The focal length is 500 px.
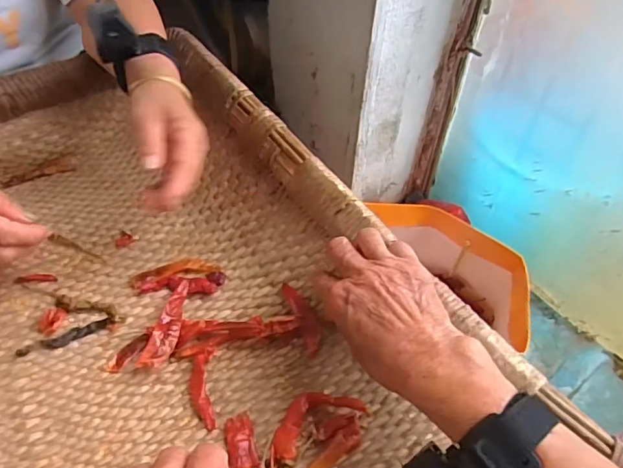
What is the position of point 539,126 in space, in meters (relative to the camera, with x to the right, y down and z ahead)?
(0.372, -0.175, 0.816)

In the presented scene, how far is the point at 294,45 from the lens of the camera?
87.9 cm

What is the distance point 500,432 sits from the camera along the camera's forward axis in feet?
0.87

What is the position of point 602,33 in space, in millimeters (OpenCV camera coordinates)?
(395, -272, 679)

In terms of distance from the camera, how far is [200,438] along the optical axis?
374mm

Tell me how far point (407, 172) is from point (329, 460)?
78.0 cm

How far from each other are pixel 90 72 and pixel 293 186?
28.9 centimetres

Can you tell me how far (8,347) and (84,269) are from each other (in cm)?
9.6

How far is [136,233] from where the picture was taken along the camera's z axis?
20.85 inches

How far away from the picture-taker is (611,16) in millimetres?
659

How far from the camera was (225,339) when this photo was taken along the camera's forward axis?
1.401 ft

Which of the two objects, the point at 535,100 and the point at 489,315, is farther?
the point at 535,100

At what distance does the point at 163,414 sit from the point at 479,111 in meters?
0.74

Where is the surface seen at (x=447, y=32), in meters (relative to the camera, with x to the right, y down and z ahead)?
(0.222, -0.330, 0.819)

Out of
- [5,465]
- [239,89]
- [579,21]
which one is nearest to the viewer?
[5,465]

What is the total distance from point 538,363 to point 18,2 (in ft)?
3.03

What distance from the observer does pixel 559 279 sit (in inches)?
36.65

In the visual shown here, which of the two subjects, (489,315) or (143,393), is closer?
(143,393)

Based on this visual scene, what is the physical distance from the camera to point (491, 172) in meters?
0.94

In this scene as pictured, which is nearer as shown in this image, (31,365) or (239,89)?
(31,365)

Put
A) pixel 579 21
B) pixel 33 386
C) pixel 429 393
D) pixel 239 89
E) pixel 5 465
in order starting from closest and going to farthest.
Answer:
pixel 429 393 < pixel 5 465 < pixel 33 386 < pixel 239 89 < pixel 579 21

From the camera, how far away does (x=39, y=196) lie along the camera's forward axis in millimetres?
568

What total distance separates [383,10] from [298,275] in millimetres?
427
